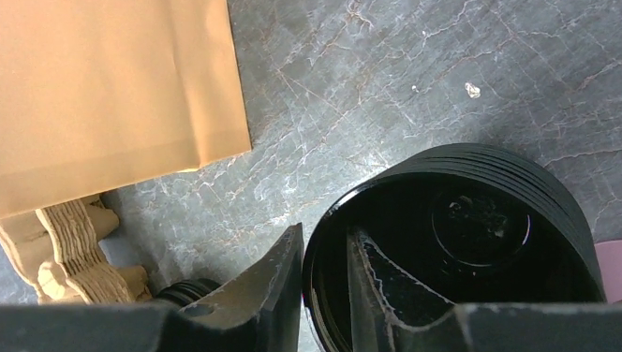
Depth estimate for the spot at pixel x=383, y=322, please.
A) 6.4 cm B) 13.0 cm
A
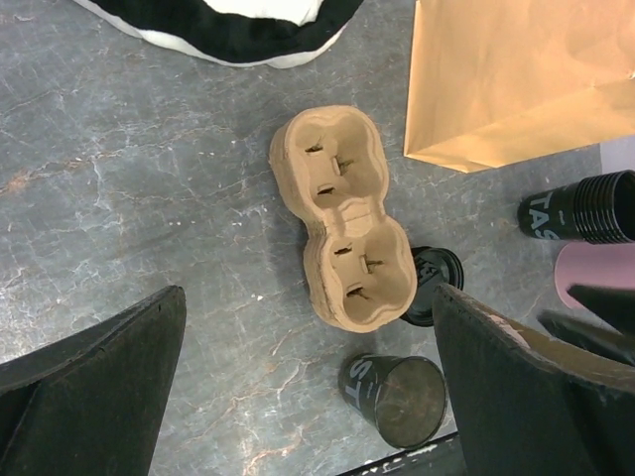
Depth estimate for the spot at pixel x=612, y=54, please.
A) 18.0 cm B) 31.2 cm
B
